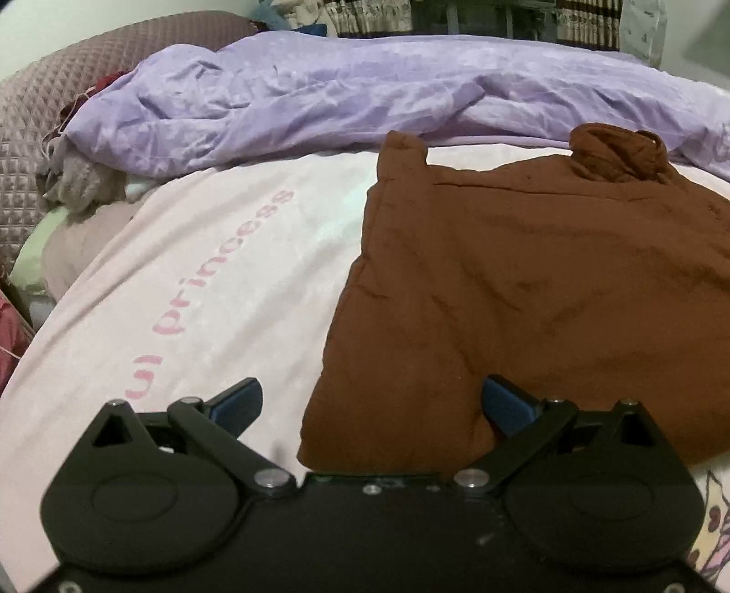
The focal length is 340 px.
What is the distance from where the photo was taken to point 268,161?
1.383 feet

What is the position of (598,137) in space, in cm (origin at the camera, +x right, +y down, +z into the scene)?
(21.6, -15.5, 25.2)

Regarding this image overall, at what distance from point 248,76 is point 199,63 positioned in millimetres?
178

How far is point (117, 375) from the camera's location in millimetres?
207

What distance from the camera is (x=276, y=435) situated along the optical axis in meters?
0.17

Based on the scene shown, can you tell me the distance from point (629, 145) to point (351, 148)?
0.32 meters

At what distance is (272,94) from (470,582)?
2.164ft

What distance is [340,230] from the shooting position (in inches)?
11.27

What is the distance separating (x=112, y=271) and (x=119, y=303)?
75mm

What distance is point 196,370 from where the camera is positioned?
204 mm

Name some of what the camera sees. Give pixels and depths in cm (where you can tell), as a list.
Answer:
- purple quilt (320, 100): 40.0 cm
- brown garment (525, 283)
- pink blanket (219, 274): 27.1 cm

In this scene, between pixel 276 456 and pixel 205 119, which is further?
pixel 205 119

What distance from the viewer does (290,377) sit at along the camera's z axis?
194 mm

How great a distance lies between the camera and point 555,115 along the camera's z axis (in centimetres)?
36.0

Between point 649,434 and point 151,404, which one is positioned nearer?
point 649,434

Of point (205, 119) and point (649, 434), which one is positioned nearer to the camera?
point (649, 434)

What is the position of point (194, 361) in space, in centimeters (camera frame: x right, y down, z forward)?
(-12.5, 4.4, 20.9)

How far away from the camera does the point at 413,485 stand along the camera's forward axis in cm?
5.8
